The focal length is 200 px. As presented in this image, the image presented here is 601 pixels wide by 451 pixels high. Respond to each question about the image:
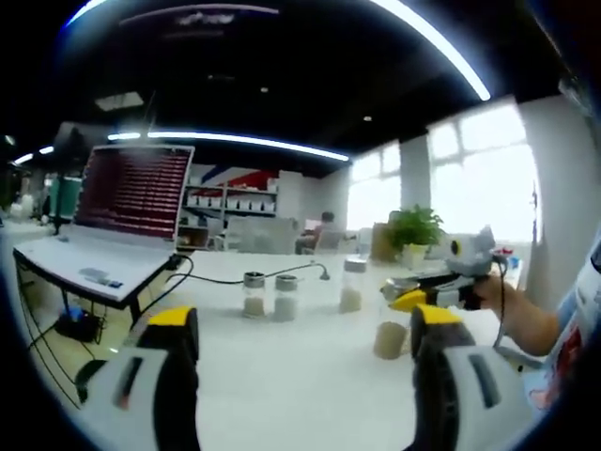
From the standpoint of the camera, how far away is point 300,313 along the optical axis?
40.8 cm

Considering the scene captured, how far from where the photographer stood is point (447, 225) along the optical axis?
2.195 metres

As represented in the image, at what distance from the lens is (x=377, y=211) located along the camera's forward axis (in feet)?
12.138

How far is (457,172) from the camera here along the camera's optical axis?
202.5 centimetres

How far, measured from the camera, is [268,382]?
17.9 cm

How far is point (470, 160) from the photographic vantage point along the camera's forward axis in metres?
1.817

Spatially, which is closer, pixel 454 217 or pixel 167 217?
pixel 167 217

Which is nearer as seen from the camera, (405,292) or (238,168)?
(405,292)

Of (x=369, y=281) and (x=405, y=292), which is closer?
(x=405, y=292)

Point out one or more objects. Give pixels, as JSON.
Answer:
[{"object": "laptop", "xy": [127, 202]}]

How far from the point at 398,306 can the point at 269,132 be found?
4.175 meters

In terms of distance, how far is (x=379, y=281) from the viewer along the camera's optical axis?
2.306 feet

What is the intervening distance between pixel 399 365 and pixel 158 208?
53.4cm

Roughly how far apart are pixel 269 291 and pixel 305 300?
0.112 m

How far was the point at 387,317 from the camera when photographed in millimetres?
239

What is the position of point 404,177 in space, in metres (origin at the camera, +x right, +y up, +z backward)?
(1.667, 0.777, -2.983)

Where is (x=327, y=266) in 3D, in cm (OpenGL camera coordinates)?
(10.6, -22.0, -97.3)

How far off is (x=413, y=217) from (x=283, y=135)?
359.1 centimetres
